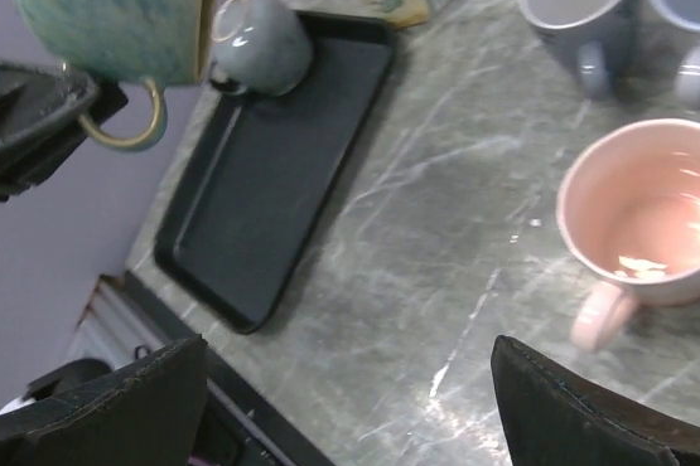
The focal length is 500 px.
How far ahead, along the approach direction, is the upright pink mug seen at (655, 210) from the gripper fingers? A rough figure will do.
Still 17 cm.

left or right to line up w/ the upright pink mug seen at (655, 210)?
The upright pink mug seen at (655, 210)? right.

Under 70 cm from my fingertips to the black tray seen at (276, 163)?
Yes

